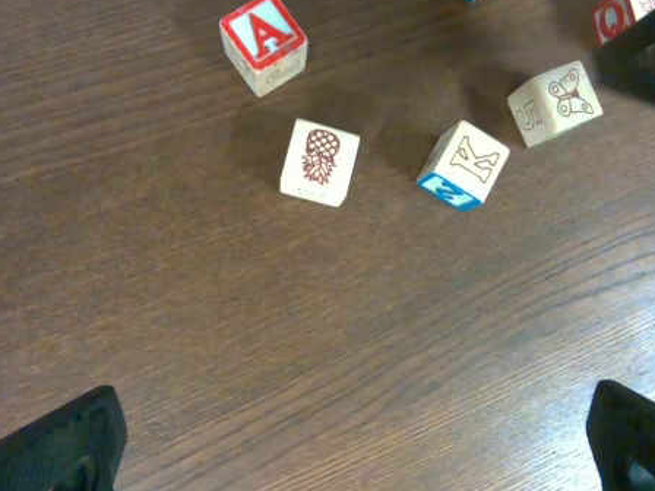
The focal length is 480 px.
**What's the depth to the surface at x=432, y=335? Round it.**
I'd say 0.25 metres.

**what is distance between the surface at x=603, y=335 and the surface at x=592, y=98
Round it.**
approx 0.13 metres

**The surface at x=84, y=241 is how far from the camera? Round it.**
0.24 metres or so.

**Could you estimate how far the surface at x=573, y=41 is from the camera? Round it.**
Depth: 0.27 metres.

